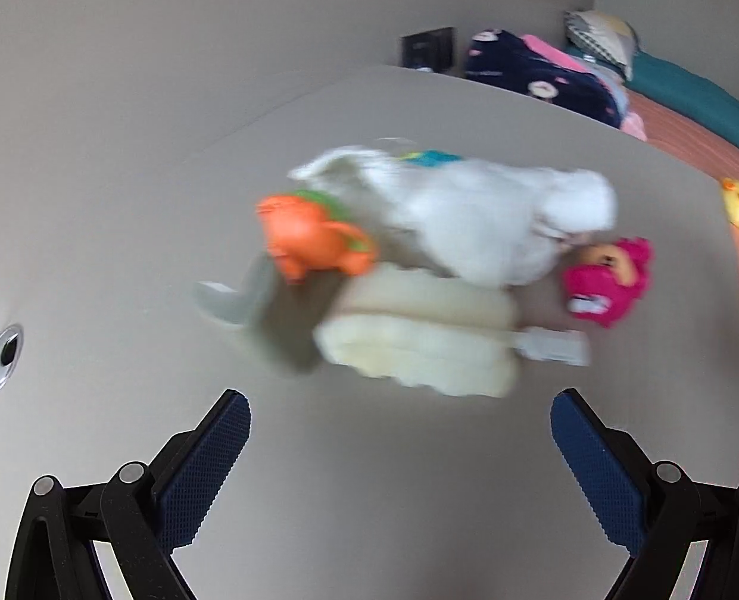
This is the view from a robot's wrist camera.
Between point (478, 587) and point (460, 132), the nearer to the camera turns out to be point (478, 587).
In this image, the depth of point (439, 358) is roughly 14.1 centimetres.
The photo places point (659, 428) at a depth of 13.0 centimetres.
The depth of point (503, 96) is 37.2 centimetres.
Of the pair point (652, 76) and point (475, 66), the one farther out is point (652, 76).
The straight-line distance between point (503, 96) and point (475, 66) is 24.9 centimetres.
